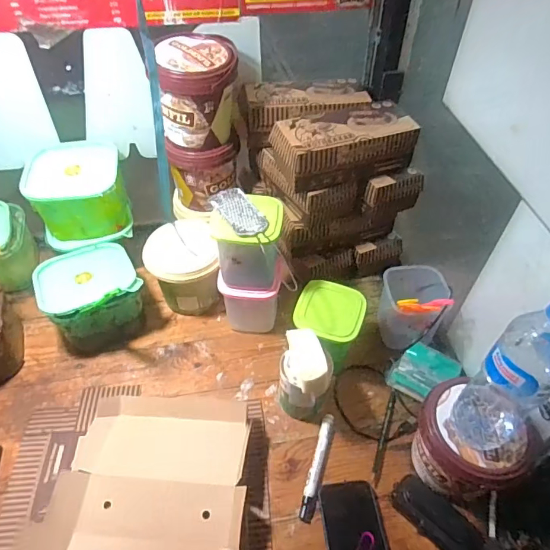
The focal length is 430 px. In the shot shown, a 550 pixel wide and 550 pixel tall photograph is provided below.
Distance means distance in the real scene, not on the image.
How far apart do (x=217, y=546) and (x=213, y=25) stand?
0.750m

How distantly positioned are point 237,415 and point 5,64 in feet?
2.157

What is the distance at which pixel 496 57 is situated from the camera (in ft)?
1.710

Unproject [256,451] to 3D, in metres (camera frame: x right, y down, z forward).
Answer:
(-0.027, 0.257, 0.632)

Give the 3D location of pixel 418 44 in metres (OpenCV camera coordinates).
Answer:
(0.232, -0.375, 0.706)

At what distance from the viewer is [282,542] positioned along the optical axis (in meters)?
0.562

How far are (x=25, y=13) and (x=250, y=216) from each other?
17.48 inches

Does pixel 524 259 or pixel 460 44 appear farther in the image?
pixel 460 44

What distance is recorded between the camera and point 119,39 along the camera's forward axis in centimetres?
68.4

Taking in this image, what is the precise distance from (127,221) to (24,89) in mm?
265

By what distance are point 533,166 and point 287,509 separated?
52.4 centimetres

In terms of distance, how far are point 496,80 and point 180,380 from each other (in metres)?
0.619

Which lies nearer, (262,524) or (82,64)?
(262,524)

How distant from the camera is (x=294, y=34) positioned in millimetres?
733

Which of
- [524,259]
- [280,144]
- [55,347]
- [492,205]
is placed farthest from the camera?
[55,347]

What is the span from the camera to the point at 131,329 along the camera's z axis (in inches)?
29.88

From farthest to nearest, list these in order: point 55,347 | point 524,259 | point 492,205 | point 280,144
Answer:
point 55,347, point 280,144, point 492,205, point 524,259

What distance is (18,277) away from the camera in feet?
2.749

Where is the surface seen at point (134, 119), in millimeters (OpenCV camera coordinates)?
(-253, -281, 785)

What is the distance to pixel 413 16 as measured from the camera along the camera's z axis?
2.288 ft

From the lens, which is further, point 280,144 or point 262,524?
point 280,144

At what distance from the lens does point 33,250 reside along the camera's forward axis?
868 mm

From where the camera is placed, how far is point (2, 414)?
2.231 ft
